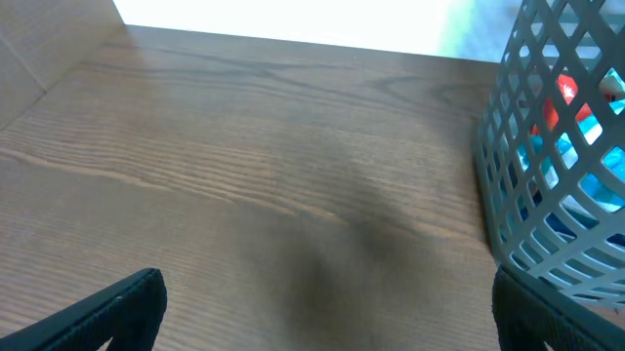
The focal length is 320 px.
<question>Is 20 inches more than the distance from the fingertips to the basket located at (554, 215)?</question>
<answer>yes</answer>
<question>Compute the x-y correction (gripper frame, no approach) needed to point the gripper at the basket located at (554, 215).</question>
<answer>right: 6.8 inches / down: 2.1 inches</answer>
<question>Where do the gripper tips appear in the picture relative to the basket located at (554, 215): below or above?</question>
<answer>below</answer>
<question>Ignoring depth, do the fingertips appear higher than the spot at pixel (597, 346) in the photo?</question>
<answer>yes</answer>
